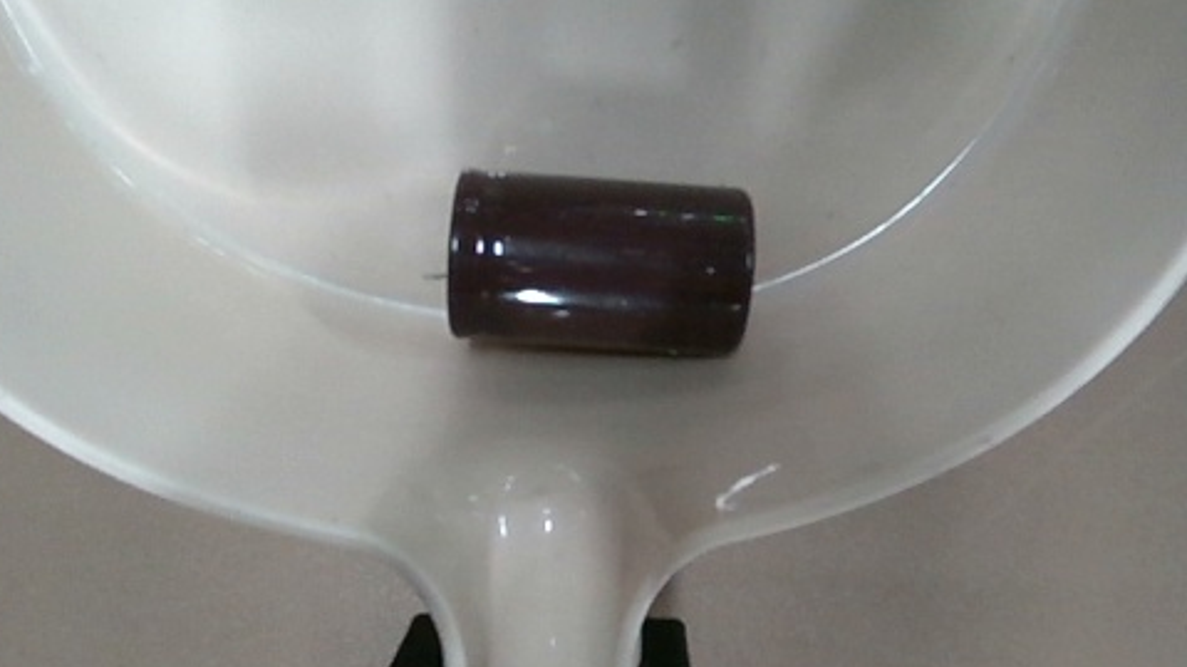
(1) Measure longest side of the dark maroon cylinder.
Solution: about 2.0 inches
(2) What width must the gripper clear to close on the dark maroon cylinder?
Solution: about 1.2 inches
(3) Give me the direct distance from the dustpan seen at x=102, y=311 to the dark maroon cylinder seen at x=603, y=261.
Solution: about 3.2 inches
